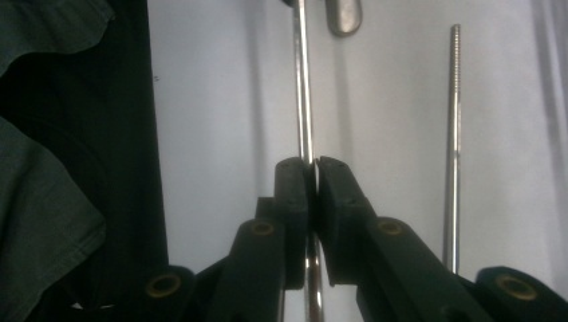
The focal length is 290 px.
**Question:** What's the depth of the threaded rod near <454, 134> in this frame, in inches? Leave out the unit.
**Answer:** 6.7

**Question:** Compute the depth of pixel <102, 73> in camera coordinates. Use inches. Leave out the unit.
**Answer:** 8.4

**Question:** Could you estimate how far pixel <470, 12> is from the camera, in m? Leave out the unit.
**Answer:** 0.172

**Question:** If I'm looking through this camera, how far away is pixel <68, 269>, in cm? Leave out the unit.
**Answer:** 20.3

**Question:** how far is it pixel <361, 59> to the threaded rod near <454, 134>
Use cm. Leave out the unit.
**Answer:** 7.1

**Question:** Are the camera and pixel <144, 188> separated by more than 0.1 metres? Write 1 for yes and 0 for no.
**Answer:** 1

